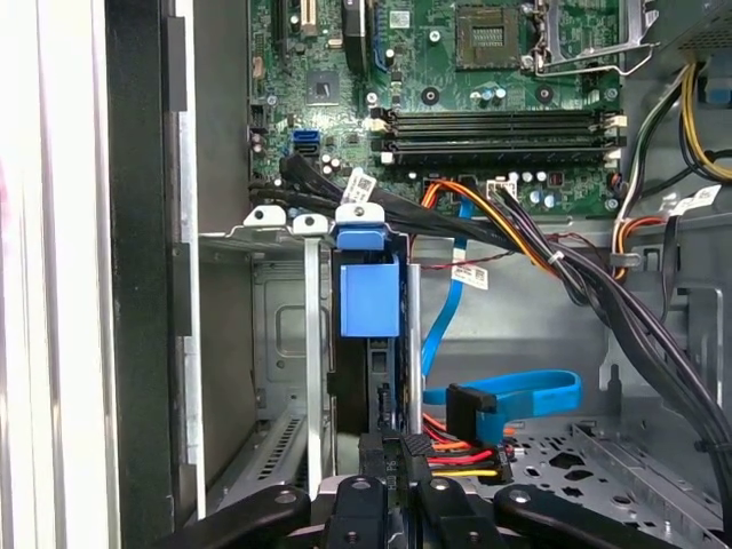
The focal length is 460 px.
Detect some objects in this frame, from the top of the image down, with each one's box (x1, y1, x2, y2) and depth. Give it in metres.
- green motherboard: [249, 0, 621, 216], 0.301 m
- CPU socket: [455, 7, 520, 70], 0.299 m
- black RAM slot: [382, 110, 604, 121], 0.288 m
- black RAM slot: [391, 120, 598, 133], 0.294 m
- black RAM slot: [388, 127, 603, 141], 0.293 m
- black RAM slot: [383, 142, 611, 167], 0.284 m

